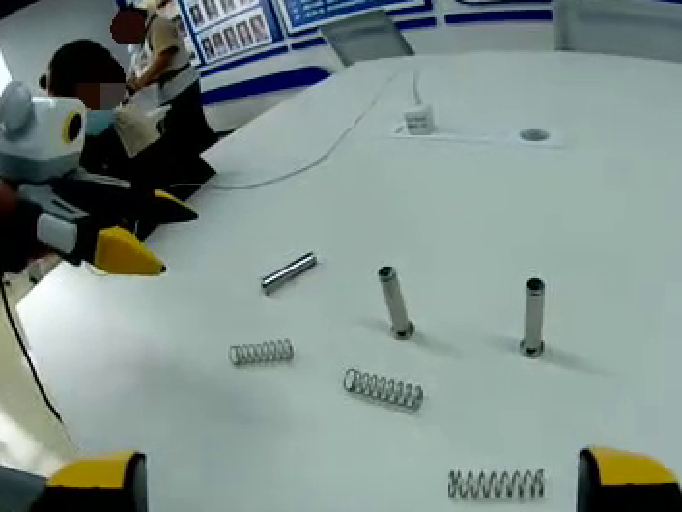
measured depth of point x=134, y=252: 225 millimetres
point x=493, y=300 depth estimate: 287 millimetres
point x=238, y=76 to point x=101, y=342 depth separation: 2876 millimetres
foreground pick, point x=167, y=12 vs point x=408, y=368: Point x=408, y=368
